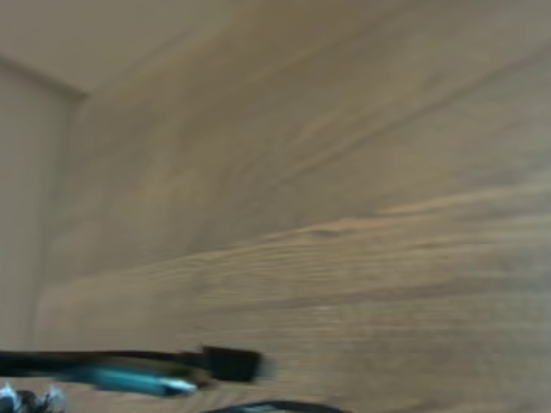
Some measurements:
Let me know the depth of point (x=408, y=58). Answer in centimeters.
52.3 cm.
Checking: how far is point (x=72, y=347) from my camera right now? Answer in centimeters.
87.2 cm.
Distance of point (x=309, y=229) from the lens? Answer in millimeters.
560 mm.
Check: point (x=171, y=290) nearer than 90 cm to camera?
Yes.
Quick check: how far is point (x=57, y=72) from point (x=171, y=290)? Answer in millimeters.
554 mm.
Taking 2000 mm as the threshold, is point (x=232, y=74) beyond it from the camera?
No.
